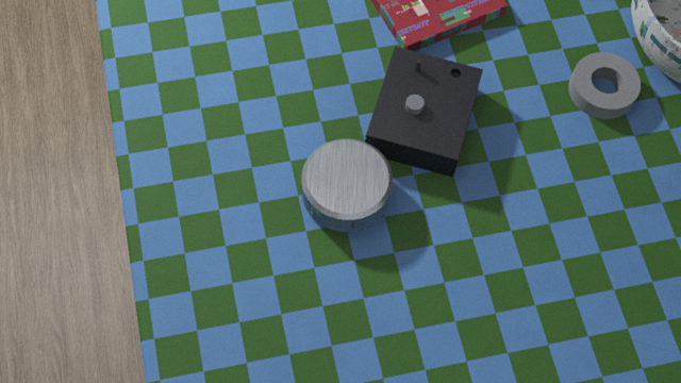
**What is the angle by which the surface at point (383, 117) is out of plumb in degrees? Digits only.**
90

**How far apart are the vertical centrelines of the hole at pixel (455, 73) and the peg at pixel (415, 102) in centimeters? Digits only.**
6

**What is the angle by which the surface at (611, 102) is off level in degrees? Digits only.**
0

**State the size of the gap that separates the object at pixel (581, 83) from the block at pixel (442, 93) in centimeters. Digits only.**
9

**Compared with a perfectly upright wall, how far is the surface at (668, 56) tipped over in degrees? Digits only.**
6

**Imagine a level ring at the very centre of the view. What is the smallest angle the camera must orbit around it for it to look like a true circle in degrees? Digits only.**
27

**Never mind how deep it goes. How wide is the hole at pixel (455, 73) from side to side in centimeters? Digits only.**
1

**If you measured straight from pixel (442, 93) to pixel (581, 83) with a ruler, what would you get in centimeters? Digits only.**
15

